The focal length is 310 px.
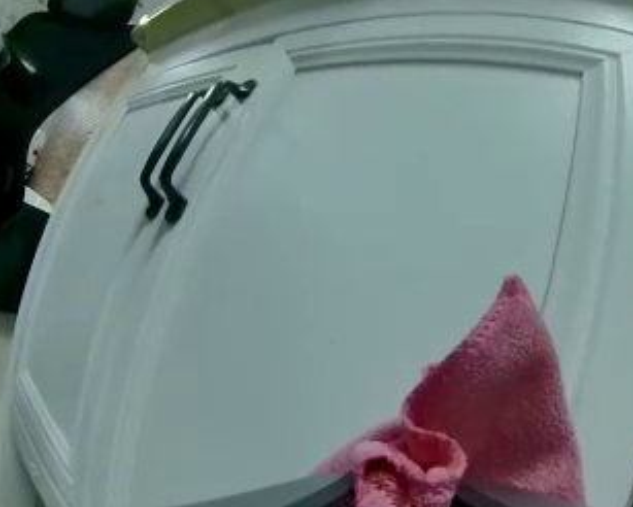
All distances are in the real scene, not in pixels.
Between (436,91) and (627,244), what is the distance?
0.124 meters

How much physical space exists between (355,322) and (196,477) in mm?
118

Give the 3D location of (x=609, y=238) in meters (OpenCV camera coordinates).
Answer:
(0.109, -0.012, 0.087)

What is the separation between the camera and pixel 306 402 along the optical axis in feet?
0.404

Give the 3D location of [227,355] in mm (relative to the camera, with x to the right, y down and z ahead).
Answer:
(-46, 50, 154)

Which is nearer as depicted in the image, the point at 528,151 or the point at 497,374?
the point at 497,374

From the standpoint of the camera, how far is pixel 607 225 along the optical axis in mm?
89

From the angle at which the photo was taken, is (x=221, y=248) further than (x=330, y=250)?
Yes

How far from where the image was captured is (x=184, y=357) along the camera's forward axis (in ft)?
0.555

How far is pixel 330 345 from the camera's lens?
12.8 cm

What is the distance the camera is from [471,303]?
4.16 inches

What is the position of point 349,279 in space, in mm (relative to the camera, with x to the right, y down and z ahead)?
(14, 11, 137)

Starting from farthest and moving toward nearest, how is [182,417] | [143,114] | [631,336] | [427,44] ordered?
[143,114]
[427,44]
[182,417]
[631,336]

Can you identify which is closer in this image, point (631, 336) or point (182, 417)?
point (631, 336)

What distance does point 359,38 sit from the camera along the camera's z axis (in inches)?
8.31

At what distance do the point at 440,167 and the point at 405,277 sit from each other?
56mm

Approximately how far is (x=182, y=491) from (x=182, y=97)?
34.5cm

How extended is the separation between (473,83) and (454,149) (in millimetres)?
49

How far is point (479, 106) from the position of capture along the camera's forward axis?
14.2 centimetres

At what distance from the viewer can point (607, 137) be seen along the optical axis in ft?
0.334

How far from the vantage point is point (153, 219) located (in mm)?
238

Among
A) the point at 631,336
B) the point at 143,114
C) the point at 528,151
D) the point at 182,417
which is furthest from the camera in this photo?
the point at 143,114

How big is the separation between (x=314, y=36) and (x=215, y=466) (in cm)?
30.0
